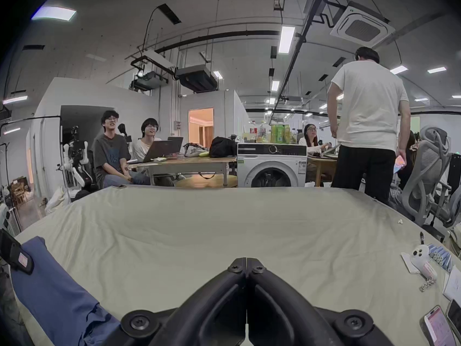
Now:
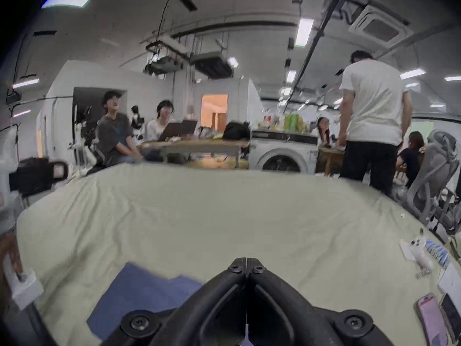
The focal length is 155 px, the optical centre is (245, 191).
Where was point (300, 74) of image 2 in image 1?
[284, 82]
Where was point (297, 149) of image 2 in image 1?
[286, 160]
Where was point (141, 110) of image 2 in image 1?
[128, 129]
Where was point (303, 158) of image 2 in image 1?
[292, 170]
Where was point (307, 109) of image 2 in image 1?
[293, 117]
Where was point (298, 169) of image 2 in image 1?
[288, 182]
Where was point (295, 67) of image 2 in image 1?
[279, 76]
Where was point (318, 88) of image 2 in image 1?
[302, 95]
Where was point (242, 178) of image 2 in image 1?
[231, 198]
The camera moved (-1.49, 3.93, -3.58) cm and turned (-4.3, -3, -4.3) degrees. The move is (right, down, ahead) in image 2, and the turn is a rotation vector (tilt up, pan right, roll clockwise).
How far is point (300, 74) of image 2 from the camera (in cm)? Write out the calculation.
In image 1: (284, 82)
Lens distortion: too large to triangulate
Estimated depth ≈ 512.8 cm
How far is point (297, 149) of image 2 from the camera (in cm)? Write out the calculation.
In image 1: (286, 160)
Lens distortion: small
With the camera's turn undone = (286, 160) rotated by (4.3, 3, 4.3) degrees = (298, 151)
Parallax in y = 151 - 149 = 2 px, too small to triangulate
Estimated depth ≈ 121.5 cm
